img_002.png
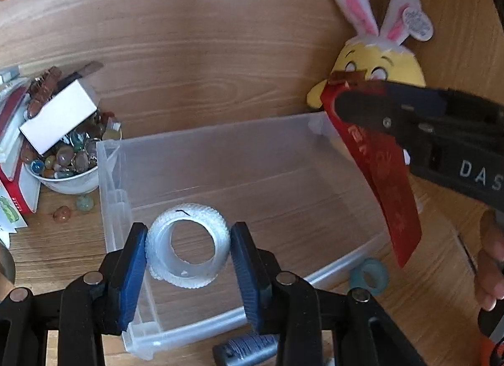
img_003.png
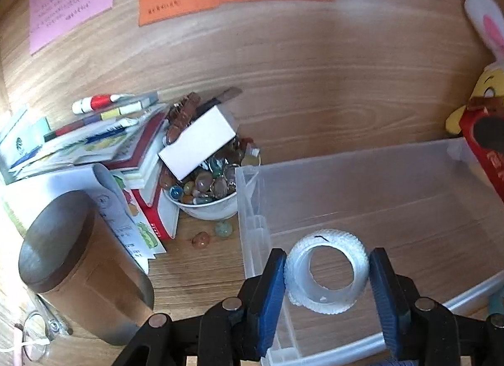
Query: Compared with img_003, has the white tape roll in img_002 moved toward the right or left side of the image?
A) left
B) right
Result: A)
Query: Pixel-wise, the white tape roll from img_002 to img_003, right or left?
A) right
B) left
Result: A)
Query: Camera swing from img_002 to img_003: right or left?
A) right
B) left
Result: B)
